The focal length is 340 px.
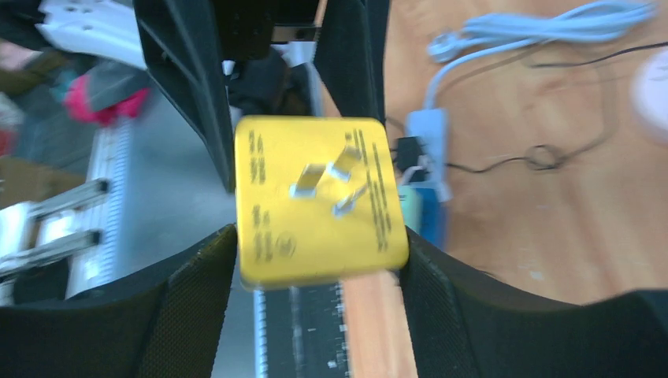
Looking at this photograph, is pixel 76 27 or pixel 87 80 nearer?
pixel 76 27

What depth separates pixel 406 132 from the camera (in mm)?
408

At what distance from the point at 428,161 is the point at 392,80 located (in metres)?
0.173

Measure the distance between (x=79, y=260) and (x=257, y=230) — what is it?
0.772 metres

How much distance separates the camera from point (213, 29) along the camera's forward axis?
0.372 ft

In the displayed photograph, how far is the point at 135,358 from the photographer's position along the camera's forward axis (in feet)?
0.233

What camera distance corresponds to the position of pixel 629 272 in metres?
0.301

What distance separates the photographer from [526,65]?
0.396 metres

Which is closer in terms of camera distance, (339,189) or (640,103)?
(339,189)

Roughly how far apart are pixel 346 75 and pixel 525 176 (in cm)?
29.0

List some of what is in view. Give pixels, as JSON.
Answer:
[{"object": "power strip", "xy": [428, 145]}]

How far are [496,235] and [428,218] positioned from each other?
103 mm

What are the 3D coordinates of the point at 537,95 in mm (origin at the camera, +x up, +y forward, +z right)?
(103, 381, 234)

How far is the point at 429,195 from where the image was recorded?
314mm

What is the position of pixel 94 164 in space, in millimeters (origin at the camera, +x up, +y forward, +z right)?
(51, 773, -545)

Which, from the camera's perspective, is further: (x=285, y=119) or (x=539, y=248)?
(x=539, y=248)

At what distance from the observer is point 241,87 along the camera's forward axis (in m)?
0.411

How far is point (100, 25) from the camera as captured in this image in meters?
0.365
